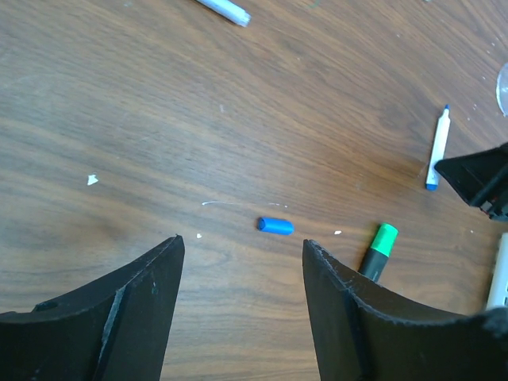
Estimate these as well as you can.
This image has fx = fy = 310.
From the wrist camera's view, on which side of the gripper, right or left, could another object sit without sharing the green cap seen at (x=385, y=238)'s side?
left
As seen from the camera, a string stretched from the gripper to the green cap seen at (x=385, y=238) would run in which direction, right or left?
right
